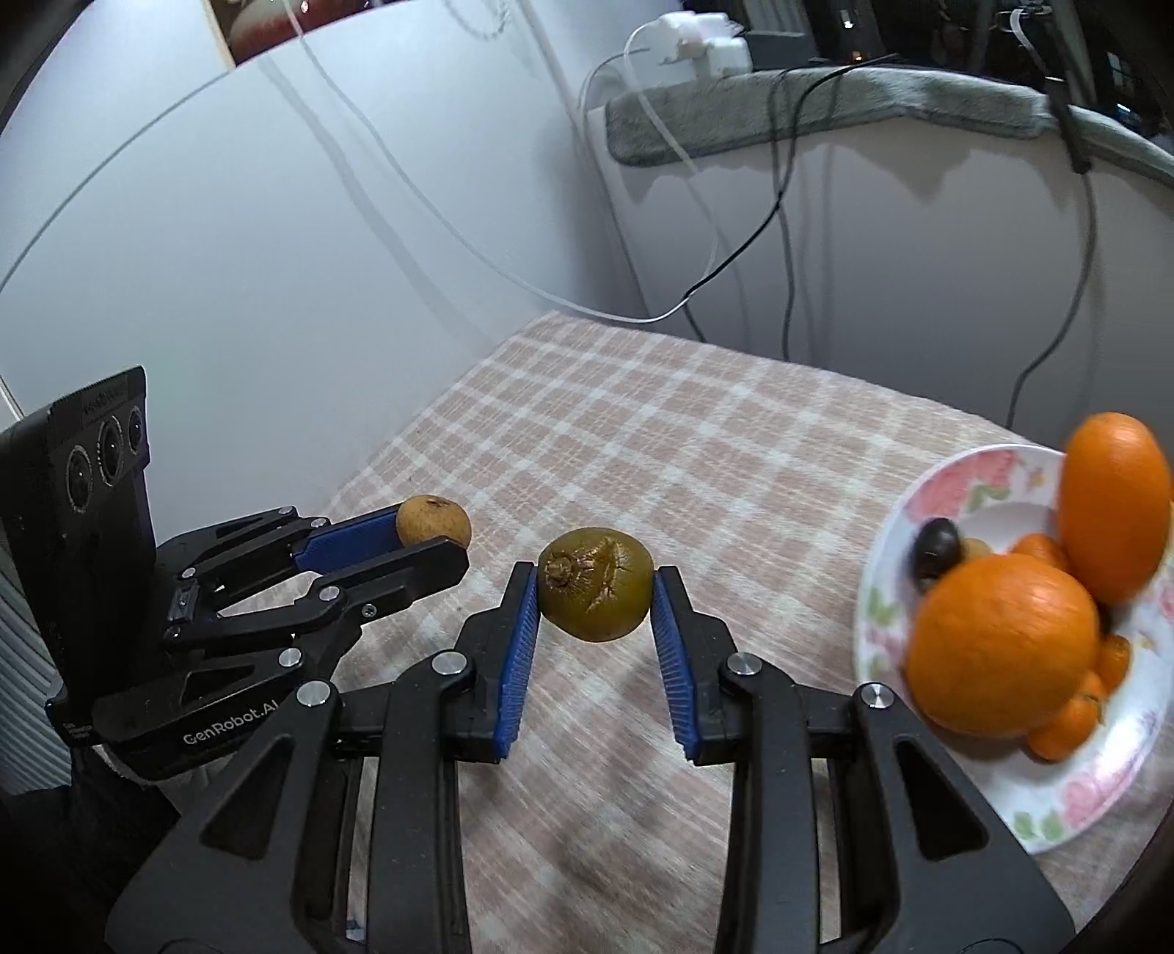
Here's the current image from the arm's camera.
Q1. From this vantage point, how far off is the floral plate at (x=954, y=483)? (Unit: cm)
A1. 15.5 cm.

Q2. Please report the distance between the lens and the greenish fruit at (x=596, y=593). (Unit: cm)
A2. 10.9 cm.

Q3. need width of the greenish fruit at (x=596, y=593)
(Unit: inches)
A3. 1.2 in.

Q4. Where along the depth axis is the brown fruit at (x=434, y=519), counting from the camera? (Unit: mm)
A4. 150 mm.

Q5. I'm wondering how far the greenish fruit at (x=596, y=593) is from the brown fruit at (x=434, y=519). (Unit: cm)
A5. 7.1 cm.

